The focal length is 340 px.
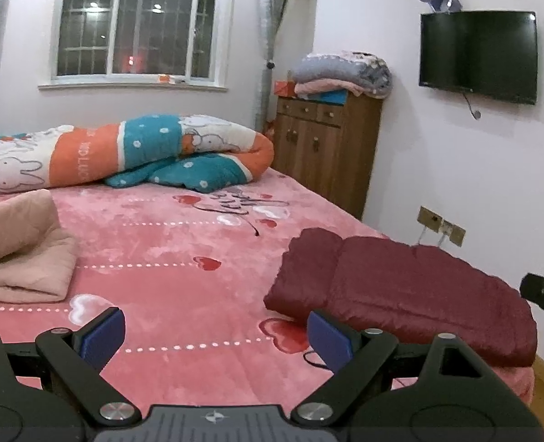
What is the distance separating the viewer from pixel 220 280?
18.07 inches

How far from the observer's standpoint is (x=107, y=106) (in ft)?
6.619

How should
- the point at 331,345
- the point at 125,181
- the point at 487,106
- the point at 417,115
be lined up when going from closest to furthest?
the point at 331,345 < the point at 125,181 < the point at 487,106 < the point at 417,115

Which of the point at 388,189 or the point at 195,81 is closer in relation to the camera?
the point at 388,189

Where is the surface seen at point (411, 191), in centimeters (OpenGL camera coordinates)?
(70.0, 14.9, -157.6)

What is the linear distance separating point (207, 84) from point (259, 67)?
0.407m

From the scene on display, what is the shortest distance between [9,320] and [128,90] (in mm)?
2157

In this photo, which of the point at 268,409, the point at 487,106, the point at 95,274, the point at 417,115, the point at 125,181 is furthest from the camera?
the point at 417,115

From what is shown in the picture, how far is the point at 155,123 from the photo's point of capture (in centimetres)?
78.2

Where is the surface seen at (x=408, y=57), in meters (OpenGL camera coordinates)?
(0.730, 0.830, -1.481)

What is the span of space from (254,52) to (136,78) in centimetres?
87.2

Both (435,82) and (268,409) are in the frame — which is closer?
(268,409)

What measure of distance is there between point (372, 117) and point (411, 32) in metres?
0.523

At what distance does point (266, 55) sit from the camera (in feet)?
7.274

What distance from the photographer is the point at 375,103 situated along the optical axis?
1.658 metres

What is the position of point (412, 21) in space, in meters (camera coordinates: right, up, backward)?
(0.763, 1.019, -1.399)

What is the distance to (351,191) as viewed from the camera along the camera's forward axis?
71.00 inches

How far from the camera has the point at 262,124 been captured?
7.884ft

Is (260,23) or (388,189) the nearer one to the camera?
(388,189)

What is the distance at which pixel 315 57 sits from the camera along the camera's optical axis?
1.703m

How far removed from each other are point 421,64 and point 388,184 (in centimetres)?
65.6

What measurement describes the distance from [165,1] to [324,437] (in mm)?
2666

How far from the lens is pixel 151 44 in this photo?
207.2 centimetres
